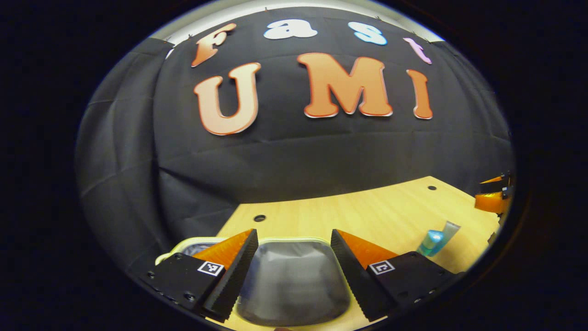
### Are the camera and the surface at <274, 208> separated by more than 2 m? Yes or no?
no

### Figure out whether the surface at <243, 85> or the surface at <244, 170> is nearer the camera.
surface at <243, 85>

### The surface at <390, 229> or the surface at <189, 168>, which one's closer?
surface at <390, 229>

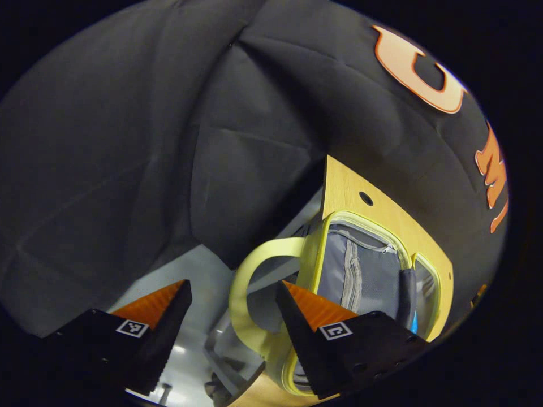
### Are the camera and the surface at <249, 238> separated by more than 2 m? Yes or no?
no

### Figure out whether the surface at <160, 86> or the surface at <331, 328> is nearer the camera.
surface at <331, 328>

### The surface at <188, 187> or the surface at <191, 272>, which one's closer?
surface at <188, 187>

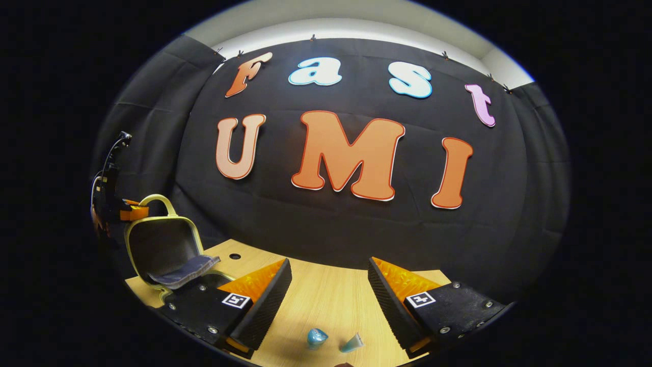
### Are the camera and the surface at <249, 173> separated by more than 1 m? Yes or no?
no

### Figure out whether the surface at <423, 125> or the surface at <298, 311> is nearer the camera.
surface at <298, 311>

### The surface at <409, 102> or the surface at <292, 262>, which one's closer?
surface at <409, 102>

